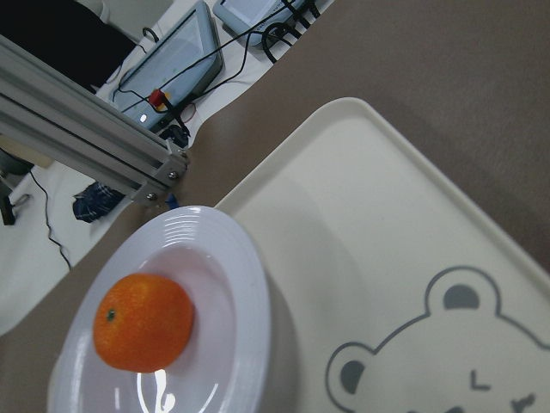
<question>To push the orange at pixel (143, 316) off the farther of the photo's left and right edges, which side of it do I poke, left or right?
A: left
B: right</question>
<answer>A</answer>
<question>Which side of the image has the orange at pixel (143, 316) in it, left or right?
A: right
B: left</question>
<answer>B</answer>
